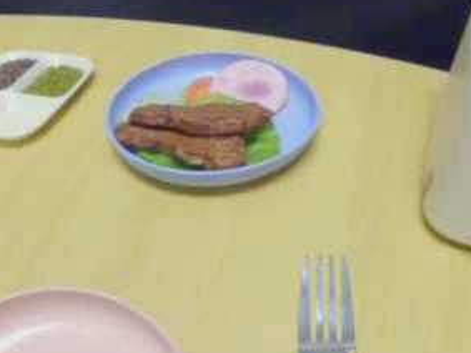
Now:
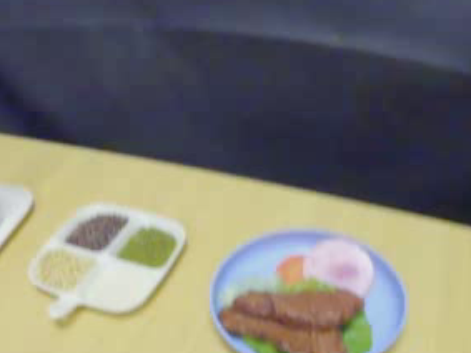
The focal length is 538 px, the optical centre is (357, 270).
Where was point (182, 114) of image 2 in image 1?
out of view
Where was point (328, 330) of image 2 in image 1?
[229, 136]
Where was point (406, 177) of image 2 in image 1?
[333, 22]
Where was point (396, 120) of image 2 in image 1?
out of view
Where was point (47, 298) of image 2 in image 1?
out of view
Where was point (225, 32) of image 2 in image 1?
out of view
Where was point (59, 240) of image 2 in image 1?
out of view
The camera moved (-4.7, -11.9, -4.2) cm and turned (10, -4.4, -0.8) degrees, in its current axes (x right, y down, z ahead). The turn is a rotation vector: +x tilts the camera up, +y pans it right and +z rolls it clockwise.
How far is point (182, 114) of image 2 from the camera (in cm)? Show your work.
Match in image 1: out of view, so can't triangulate
Estimated depth ~ 75.8 cm
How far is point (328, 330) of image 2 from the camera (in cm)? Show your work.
Match in image 1: (229, 136)
Lens distortion: too large to triangulate
Estimated depth ~ 50.8 cm
